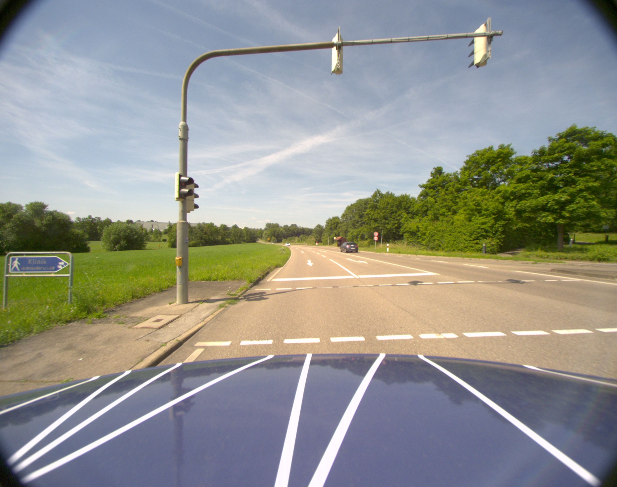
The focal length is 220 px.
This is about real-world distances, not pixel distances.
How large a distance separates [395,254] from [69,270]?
77.5 feet

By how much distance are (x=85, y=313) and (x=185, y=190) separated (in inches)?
127

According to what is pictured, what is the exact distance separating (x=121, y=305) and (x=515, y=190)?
25531 millimetres

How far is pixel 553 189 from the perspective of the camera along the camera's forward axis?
17790 mm

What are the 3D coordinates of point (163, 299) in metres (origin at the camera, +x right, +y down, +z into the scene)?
(-4.18, 1.52, 6.17)

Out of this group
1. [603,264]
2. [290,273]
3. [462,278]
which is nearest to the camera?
[462,278]

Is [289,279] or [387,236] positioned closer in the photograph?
[289,279]

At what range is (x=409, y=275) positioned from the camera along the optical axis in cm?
989

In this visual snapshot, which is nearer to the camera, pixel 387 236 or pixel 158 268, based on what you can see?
pixel 158 268

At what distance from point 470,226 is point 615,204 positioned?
894 centimetres

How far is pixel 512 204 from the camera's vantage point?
1804 cm

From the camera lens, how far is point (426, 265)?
13.1 metres

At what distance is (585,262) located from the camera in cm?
1471

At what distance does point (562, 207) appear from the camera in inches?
674

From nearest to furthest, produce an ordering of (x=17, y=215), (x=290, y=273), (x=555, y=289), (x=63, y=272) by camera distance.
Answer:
(x=63, y=272)
(x=555, y=289)
(x=290, y=273)
(x=17, y=215)

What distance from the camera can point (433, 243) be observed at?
28.2 m

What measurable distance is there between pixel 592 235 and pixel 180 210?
197 feet

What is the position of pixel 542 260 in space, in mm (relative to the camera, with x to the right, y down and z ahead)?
(15360, 960, 14316)

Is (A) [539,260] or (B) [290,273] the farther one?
(A) [539,260]

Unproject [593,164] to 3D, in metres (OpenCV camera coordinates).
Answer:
(19.40, -5.54, 14.84)

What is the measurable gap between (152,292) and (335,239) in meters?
64.1

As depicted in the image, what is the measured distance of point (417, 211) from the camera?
127 feet

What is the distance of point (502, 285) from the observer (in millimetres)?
7451
